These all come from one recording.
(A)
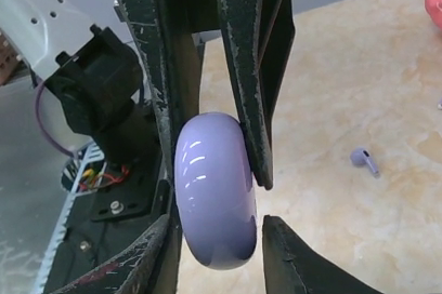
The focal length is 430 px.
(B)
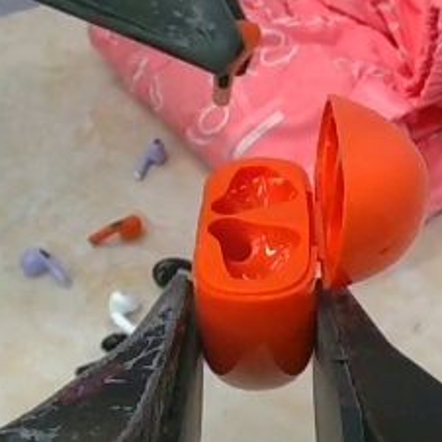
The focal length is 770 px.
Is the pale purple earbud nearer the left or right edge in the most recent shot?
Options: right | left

left

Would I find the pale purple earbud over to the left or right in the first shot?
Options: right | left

right

